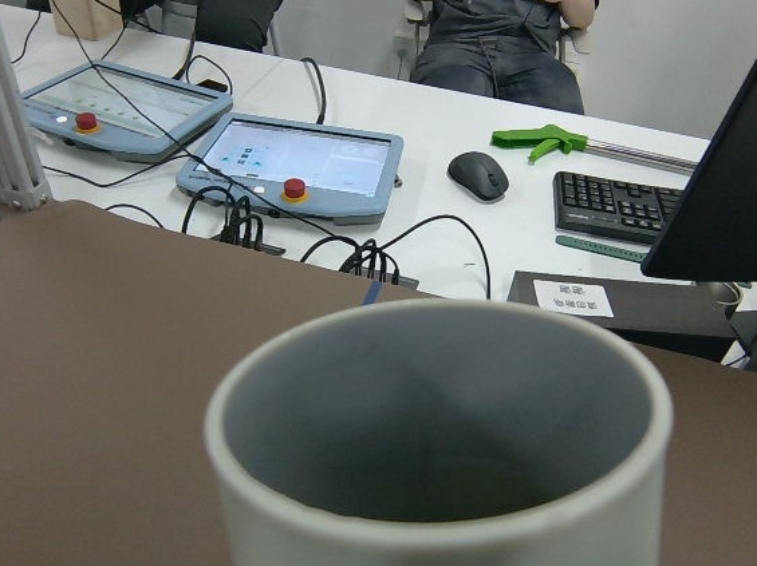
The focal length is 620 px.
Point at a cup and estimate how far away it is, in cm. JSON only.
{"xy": [422, 434], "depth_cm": 16.7}
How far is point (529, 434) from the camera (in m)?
0.157
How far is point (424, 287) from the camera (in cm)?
77.3
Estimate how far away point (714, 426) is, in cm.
51.9
